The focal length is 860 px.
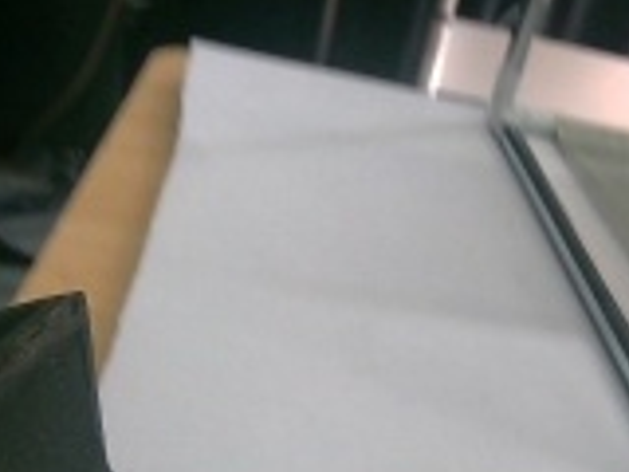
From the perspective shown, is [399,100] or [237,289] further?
[399,100]

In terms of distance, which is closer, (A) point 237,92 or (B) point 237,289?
(B) point 237,289

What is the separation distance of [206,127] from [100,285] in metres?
0.101

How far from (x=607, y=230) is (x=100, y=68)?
1.610 m

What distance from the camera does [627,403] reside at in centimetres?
22.8

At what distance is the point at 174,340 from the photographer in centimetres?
22.0

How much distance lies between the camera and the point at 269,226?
0.926 feet

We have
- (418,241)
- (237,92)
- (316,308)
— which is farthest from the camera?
(237,92)

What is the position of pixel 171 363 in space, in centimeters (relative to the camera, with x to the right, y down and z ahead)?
(-3.4, 3.1, 21.0)

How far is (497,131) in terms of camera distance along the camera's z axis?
1.336 feet

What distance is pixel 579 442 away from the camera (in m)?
0.209

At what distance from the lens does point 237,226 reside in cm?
27.8

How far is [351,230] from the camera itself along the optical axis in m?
0.291

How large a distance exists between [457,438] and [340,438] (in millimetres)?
30

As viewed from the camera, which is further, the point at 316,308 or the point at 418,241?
the point at 418,241

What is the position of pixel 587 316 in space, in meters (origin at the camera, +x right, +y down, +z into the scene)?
(0.089, 0.026, 0.268)

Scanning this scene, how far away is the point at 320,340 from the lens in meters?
0.230

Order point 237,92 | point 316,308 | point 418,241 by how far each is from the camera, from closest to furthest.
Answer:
point 316,308 < point 418,241 < point 237,92

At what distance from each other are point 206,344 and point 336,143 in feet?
0.506

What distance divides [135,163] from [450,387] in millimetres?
174

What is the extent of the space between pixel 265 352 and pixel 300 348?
1.0 centimetres

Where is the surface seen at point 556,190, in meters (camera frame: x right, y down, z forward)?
(0.102, -0.019, 0.350)

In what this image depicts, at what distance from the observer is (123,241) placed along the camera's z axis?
0.287m
